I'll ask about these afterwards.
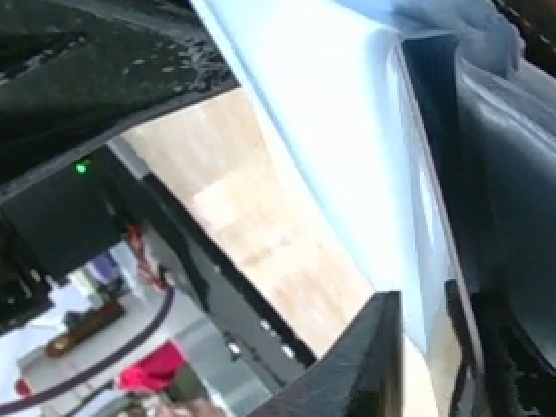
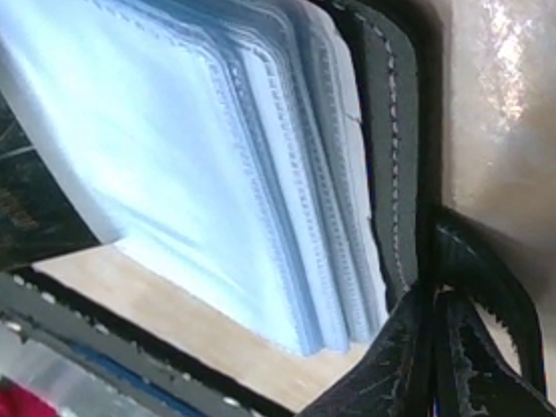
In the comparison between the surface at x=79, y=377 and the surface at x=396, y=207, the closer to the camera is the surface at x=396, y=207.
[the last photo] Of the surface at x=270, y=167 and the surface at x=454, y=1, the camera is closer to the surface at x=454, y=1.
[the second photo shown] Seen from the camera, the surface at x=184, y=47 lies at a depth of 4.0 inches.
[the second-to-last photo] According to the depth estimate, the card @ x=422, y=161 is 4.8 inches from the camera.
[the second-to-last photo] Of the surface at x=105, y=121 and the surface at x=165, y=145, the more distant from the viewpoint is the surface at x=165, y=145.
